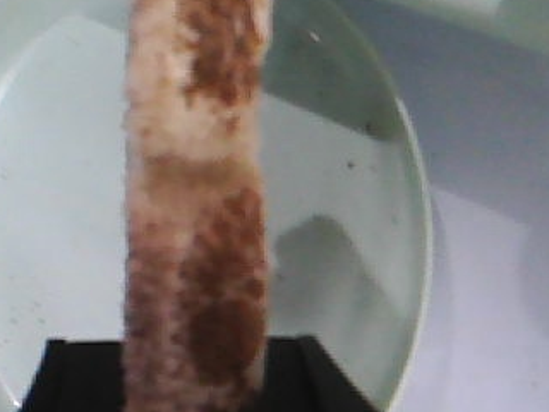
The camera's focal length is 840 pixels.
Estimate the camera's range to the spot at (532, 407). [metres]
0.234 metres.
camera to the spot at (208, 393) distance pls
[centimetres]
10.4 centimetres.
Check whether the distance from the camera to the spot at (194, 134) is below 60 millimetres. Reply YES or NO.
NO.
